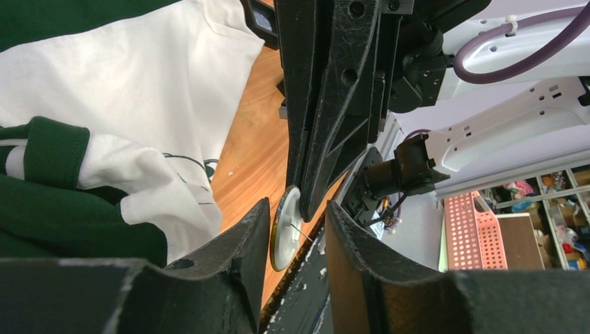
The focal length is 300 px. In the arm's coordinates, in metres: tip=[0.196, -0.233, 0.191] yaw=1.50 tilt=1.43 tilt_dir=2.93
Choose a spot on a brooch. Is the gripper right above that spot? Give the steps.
Brooch: at (284, 231)
Where the gripper would land: (293, 206)
Error right in the picture ≈ -0.005 m
Error up in the picture ≈ -0.014 m
Picture right, in the arm's axes = (cos(yaw), sin(yaw)) = (cos(1.50), sin(1.50)) = (0.071, 0.997)
Picture up, in the arm's axes = (-sin(yaw), cos(yaw)) = (-0.997, 0.071)
Move = error right * picture right + error up * picture up = -0.005 * (0.071, 0.997) + (-0.014) * (-0.997, 0.071) = (0.014, -0.006) m
Goal = tip + move = (0.196, -0.233) + (0.014, -0.006) = (0.210, -0.239) m
Distance to move = sqrt(0.014^2 + (-0.006)^2) = 0.015 m
Lined up (within 0.02 m)? 0.015 < 0.02, so yes
